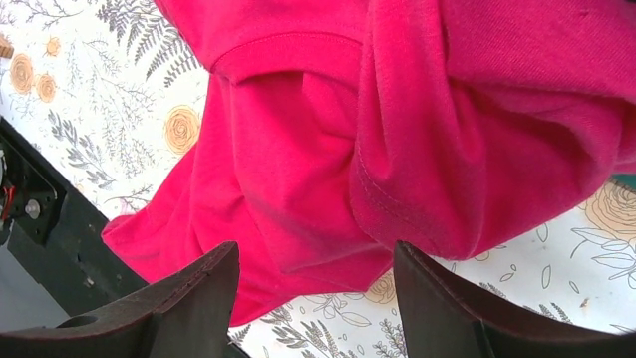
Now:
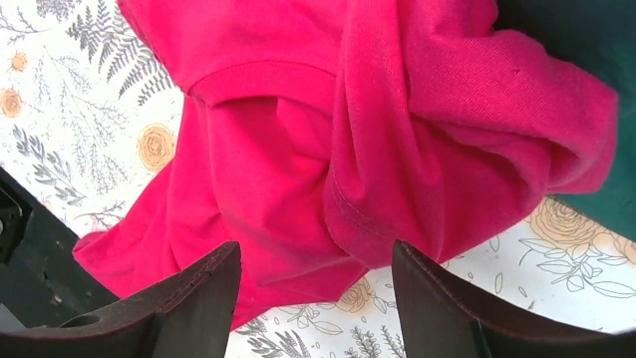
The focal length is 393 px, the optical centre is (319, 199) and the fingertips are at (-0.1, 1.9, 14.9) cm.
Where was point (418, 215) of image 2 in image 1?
[454, 197]
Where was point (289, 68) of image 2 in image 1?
[315, 39]
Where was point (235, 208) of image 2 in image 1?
[258, 191]
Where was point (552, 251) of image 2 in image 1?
[611, 243]
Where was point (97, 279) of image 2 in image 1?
[125, 262]
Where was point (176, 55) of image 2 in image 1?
[199, 31]
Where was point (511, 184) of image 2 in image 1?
[570, 160]
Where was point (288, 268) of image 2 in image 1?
[313, 255]
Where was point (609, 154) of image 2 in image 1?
out of view
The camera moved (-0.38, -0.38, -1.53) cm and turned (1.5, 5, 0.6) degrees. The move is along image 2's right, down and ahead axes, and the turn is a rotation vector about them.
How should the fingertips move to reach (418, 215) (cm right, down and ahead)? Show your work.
Same point in image 1: (454, 197)
Lens distortion: small
Corrected for the turn = (454, 197) rotated by (-1.5, -5, -0.6) degrees = (417, 206)
Disparity in y = 206 − 215 = -9 px, too small to triangulate
Depth ≈ 15.4 cm
Right of the camera = (x − centre x) × depth ÷ focal length = (418 − 319) × 15.4 ÷ 393 = 3.9 cm
Down from the camera = (y − centre y) × depth ÷ focal length = (215 − 199) × 15.4 ÷ 393 = 0.6 cm
Offset = (right, down, depth) − fingertips = (3.9, 0.6, 15.4) − (-0.1, 1.9, 14.9) = (4.0, -1.3, 0.5) cm
Between the fingers? maybe
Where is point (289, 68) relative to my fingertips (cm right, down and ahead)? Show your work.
Same point in image 1: (315, 39)
Lens distortion: small
Corrected for the turn = (315, 39) rotated by (-1.5, -5, -0.6) degrees = (279, 50)
Disparity in y = 50 − 68 = -18 px
Pixels from centre = 50 − 199 = -149 px
Depth = (focal length × move down − pixels from centre × move ahead) ÷ disparity = (393 × (-0.38) − (-149) × (-1.53)) ÷ (-18) = (-149.34 − 227.97) ÷ (-18) = -377.31 ÷ (-18) = 21.0 cm
Right of the camera = (x − centre x) × depth ÷ focal length = (289 − 319) × 21.0 ÷ 393 = -1.6 cm
Down from the camera = (y − centre y) × depth ÷ focal length = (68 − 199) × 21.0 ÷ 393 = -7.0 cm
Offset = (right, down, depth) − fingertips = (-1.6, -7.0, 21.0) − (-0.1, 1.9, 14.9) = (-1.5, -8.9, 6.1) cm
Between the fingers? no
